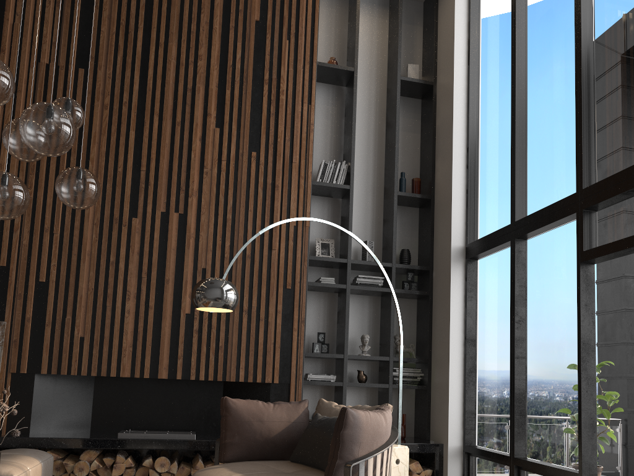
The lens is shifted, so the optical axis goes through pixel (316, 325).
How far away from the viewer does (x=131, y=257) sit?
202 inches

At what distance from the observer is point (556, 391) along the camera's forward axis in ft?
14.1

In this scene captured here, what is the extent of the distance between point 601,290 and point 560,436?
3755mm

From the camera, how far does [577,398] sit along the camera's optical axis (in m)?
4.05

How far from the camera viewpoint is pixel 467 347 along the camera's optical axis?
553 cm

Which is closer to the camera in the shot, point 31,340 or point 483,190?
point 31,340

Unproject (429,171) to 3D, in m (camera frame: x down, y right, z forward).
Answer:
(-1.76, 1.29, 6.18)

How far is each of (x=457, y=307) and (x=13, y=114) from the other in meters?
4.66

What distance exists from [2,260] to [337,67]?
156 inches

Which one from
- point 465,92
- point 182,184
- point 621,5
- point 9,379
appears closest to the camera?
point 621,5

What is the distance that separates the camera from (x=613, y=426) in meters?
6.63

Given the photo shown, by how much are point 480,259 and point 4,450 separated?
4.69 meters

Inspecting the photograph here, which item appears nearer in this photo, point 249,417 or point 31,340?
point 249,417

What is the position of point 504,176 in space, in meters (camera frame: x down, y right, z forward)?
(-1.43, 1.81, 5.21)

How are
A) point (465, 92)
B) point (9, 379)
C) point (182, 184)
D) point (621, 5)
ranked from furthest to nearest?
point (465, 92) > point (182, 184) > point (9, 379) > point (621, 5)

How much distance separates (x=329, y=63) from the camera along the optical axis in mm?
5975

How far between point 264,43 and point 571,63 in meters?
3.02

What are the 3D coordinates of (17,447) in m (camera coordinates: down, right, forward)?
(1.03, -2.56, 4.64)

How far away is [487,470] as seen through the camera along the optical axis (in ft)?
16.9

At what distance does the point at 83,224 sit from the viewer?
510 cm

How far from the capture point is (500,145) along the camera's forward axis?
210 inches

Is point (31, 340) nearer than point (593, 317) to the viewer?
No

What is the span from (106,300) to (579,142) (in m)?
4.22
